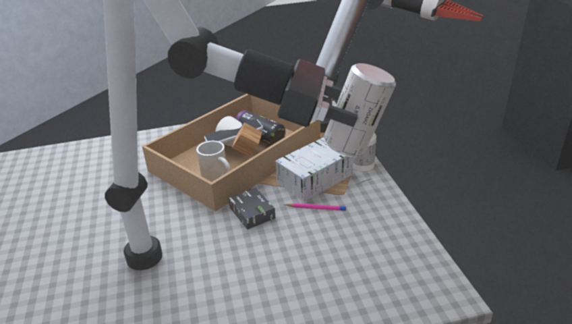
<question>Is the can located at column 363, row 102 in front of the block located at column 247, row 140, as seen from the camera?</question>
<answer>Yep.</answer>
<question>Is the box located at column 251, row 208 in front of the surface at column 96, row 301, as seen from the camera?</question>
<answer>Nope.</answer>
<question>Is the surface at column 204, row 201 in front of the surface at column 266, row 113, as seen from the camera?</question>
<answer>Yep.</answer>
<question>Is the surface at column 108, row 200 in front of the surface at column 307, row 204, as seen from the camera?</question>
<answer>Yep.</answer>
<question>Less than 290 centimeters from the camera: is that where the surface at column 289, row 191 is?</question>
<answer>Yep.</answer>
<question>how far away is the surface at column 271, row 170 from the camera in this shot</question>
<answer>125.0 centimeters.</answer>
